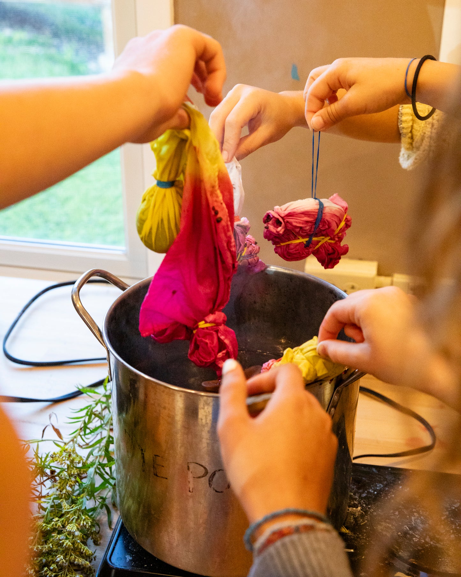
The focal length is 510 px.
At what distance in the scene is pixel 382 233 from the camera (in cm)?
106

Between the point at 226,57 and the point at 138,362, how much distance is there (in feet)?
2.05

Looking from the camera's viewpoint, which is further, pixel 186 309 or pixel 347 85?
pixel 347 85

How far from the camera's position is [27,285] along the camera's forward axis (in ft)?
3.94

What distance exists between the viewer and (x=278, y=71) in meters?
0.98

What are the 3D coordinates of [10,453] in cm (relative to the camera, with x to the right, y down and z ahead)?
(-14, 10, 33)

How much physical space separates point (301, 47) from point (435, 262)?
2.55 feet

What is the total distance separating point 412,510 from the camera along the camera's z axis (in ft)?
2.09

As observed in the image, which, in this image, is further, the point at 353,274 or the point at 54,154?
the point at 353,274

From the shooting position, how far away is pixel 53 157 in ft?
1.07

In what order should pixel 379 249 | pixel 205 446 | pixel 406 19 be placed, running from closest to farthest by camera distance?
pixel 205 446 → pixel 406 19 → pixel 379 249

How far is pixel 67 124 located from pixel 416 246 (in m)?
0.23

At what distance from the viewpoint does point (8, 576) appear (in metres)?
0.32

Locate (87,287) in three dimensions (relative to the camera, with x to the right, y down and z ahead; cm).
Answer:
(-33, 0, 118)

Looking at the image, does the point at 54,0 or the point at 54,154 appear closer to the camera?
the point at 54,154

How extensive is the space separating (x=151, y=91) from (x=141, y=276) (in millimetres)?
919

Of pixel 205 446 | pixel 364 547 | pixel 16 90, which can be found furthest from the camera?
pixel 364 547

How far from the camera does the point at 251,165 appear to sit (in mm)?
1047

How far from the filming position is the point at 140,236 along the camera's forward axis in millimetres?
510

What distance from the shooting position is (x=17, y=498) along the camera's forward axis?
33 centimetres

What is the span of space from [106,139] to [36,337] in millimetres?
765

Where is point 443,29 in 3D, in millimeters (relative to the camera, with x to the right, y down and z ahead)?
(372, -451, 894)

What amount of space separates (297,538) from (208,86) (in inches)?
15.2
